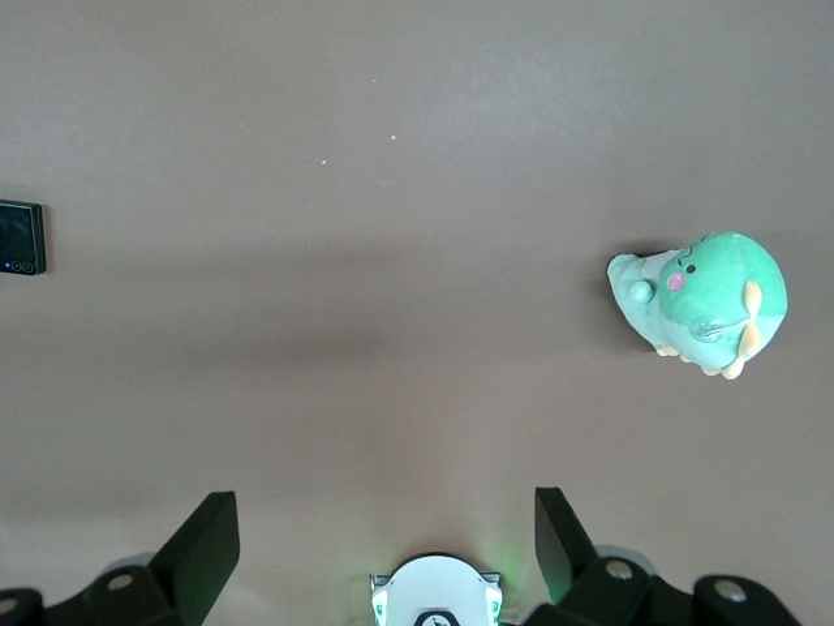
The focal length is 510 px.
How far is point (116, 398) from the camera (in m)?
0.650
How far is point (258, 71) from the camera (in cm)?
53.8
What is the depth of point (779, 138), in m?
0.548
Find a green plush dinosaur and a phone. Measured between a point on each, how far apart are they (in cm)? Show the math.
Green plush dinosaur: at (704, 300), depth: about 43.2 cm
Phone: at (22, 236), depth: about 57.9 cm
Offset in the image plane: about 71.0 cm
Depth offset = 57.9 - 43.2 = 14.7 cm
Total distance = sqrt(offset in the image plane^2 + depth offset^2) = sqrt(71.0^2 + 14.7^2) = 72.5 cm
